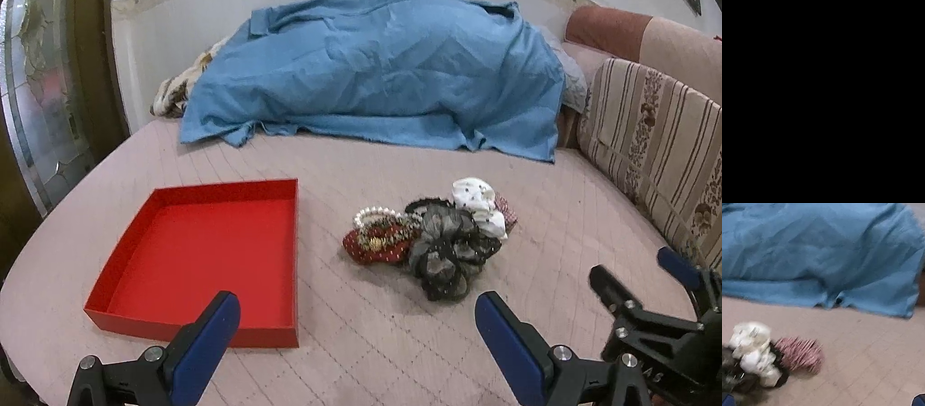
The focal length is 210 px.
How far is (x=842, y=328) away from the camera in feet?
1.564

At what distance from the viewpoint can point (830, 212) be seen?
0.602m

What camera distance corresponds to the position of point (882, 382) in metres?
0.316

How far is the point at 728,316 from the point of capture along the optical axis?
0.478m

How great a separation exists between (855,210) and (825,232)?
0.135 m

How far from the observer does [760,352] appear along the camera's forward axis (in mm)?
249

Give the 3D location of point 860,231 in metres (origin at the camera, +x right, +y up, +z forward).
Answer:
(0.107, 0.214, 0.588)

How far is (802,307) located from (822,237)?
20.9cm

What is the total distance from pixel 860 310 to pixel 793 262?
0.233 meters

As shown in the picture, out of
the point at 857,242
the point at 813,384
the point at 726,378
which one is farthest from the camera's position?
the point at 857,242

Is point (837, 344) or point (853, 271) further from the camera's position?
point (853, 271)

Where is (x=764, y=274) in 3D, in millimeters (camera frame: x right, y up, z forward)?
(-174, 91, 615)

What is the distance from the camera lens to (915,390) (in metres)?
0.300

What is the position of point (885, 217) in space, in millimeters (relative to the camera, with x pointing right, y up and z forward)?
(199, 291, 632)

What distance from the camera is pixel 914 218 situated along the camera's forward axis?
65.4cm

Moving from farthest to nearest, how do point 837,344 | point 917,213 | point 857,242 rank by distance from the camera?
point 917,213 > point 857,242 > point 837,344

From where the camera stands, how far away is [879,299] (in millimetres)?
619

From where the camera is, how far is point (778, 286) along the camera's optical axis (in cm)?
61.4

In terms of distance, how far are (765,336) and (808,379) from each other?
10.1 cm

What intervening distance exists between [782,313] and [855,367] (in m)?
0.248

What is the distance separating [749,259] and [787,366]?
40.2cm

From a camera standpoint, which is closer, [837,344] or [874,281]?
[837,344]

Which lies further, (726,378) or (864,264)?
(864,264)
